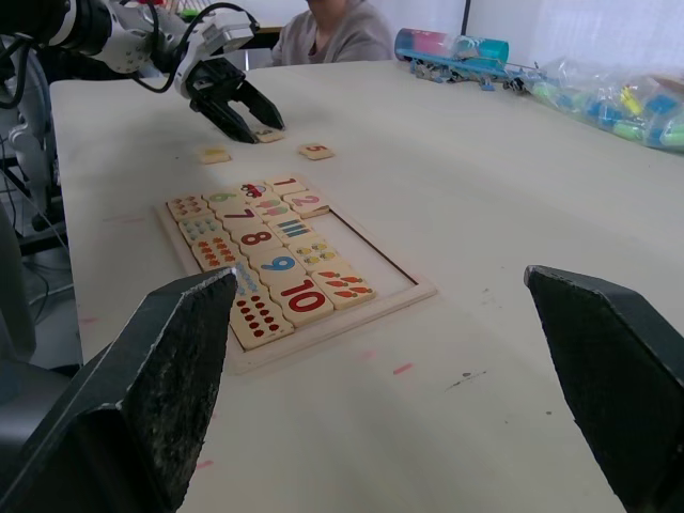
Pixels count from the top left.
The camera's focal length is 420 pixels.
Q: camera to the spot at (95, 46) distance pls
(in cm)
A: Approximately 41.9 centimetres.
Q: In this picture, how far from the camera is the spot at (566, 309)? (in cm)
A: Approximately 8.5 centimetres.
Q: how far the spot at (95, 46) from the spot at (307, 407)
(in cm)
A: Approximately 43.6 centimetres.
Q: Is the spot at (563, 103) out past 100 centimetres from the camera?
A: No.
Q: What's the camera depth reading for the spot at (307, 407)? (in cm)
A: Approximately 18.7 centimetres.
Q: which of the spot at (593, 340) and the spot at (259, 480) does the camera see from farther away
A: The spot at (259, 480).
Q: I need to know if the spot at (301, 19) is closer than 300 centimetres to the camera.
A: Yes.
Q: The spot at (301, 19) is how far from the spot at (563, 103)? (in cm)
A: Approximately 77.6 centimetres.
